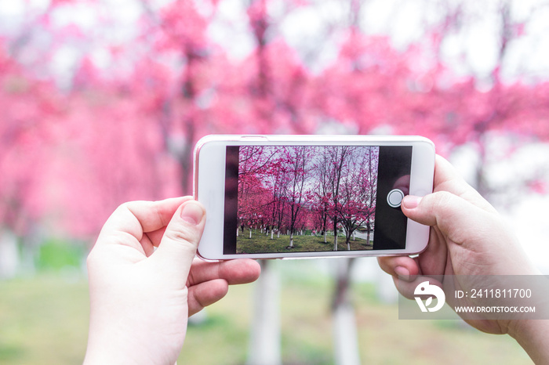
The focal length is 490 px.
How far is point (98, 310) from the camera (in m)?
0.254
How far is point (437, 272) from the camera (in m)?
0.345
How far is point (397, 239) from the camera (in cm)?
32.8
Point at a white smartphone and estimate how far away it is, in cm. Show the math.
Position in the image: (311, 194)
Endpoints: (196, 199), (431, 192)
Size in the image = √((431 - 196)² + (199 - 192)²) = 235 px
Actual size ≈ 15.4 cm
Depth = focal length · actual size / size in the image = 490 · 15.4 / 235 = 32.1 cm
